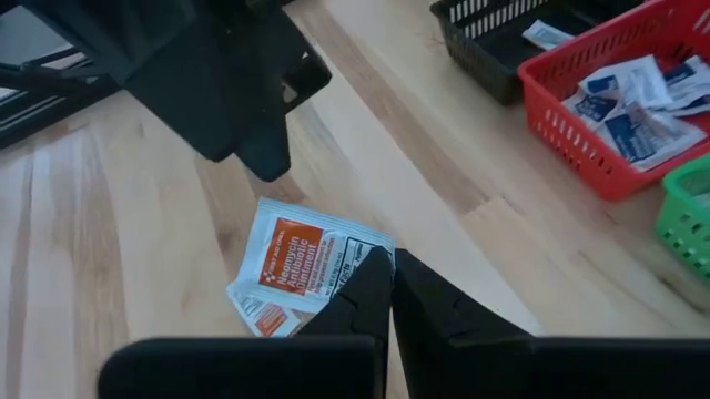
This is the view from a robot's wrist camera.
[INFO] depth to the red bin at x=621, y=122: 25.0 centimetres
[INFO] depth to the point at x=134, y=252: 31.8 centimetres
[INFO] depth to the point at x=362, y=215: 28.7 centimetres
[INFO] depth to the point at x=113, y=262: 31.7 centimetres
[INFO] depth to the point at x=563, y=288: 22.9 centimetres
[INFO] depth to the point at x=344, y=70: 38.0 centimetres
